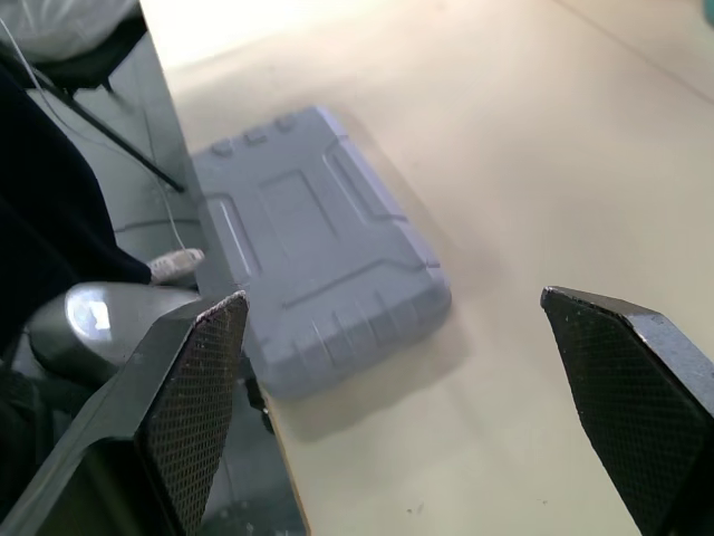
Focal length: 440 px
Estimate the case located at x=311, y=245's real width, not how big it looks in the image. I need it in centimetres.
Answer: Just about 10.9 centimetres.
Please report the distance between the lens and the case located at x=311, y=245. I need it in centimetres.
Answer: 26.3 centimetres or so.
